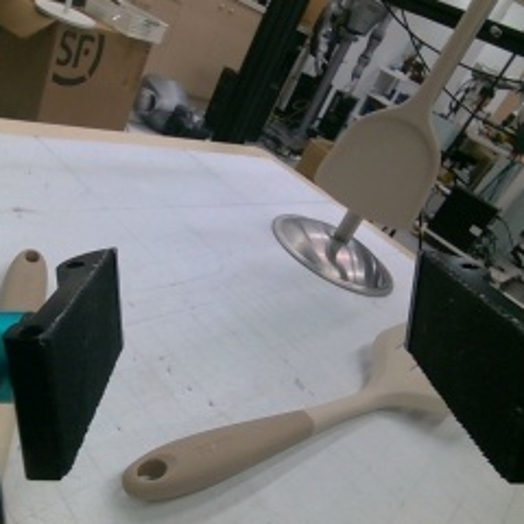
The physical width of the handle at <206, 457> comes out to 2 cm.
